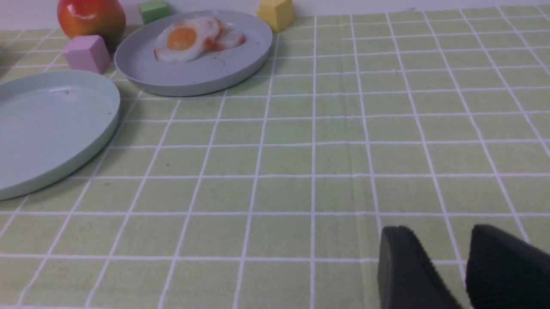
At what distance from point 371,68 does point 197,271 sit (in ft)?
0.963

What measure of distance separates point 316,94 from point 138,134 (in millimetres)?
183

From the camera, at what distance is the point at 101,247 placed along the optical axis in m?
0.286

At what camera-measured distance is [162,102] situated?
0.418 m

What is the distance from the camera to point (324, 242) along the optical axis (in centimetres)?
27.5

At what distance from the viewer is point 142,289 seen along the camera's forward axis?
259mm

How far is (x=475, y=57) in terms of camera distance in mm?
436

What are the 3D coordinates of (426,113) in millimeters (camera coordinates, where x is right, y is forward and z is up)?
(136, 371, 46)

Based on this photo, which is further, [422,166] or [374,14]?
[374,14]

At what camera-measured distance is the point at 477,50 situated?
447 millimetres

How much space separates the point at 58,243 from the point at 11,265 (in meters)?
0.033

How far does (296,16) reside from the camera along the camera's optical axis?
0.548 m

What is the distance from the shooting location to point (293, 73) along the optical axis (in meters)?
0.442

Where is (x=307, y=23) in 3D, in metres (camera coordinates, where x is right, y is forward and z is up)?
(0.033, 0.531, 0.188)

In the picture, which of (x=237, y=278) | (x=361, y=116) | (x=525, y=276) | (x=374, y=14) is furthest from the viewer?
(x=374, y=14)

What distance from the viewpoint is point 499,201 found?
0.290 m

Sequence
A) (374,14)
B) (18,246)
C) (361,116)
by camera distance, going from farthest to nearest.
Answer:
(374,14) → (361,116) → (18,246)

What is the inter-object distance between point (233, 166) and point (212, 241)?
0.077 m

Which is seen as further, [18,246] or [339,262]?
[18,246]

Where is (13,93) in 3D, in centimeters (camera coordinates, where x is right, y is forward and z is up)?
(-30.0, 43.4, 7.6)

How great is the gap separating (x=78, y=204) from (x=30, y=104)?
0.598ft

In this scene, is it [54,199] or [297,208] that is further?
[54,199]

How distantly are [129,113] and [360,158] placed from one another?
9.53 inches
